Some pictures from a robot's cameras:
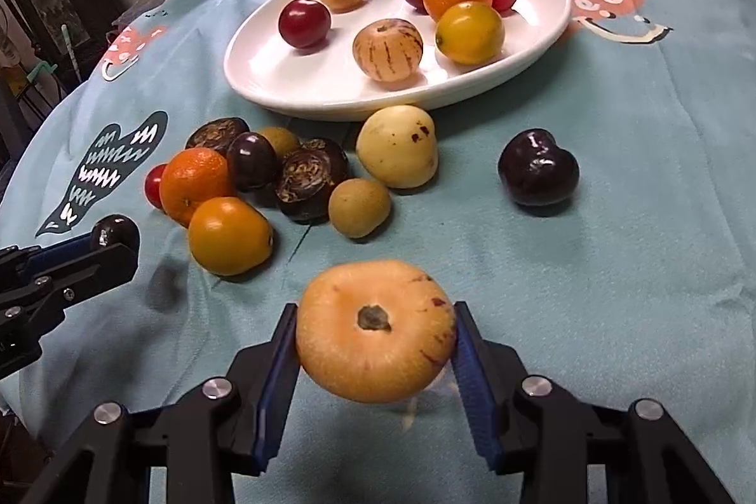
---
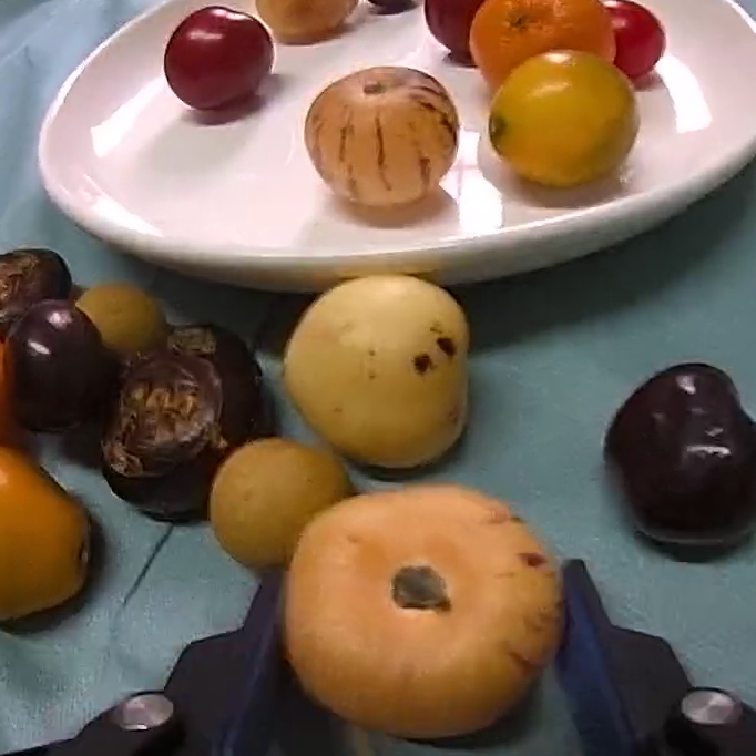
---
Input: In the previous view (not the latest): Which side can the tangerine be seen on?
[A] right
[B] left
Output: [B]
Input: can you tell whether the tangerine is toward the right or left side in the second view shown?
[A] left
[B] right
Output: [B]
